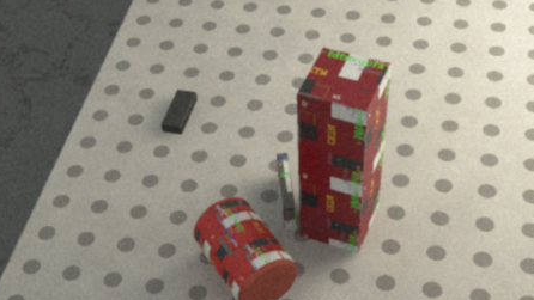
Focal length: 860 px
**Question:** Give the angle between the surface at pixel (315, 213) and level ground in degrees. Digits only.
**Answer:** 90

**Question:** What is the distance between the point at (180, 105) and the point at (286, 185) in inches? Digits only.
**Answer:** 9

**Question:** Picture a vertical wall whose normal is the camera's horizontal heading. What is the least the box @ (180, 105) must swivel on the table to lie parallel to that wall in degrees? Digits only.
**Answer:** 75

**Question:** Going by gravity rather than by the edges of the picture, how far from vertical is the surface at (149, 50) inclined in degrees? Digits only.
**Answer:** 90

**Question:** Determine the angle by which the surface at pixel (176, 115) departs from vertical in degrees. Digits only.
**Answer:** 89

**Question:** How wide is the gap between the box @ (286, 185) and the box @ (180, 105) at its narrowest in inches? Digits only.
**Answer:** 6

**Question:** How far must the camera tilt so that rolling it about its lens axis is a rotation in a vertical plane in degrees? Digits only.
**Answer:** 47

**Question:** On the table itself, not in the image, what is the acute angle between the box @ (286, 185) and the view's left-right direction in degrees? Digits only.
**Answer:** 85

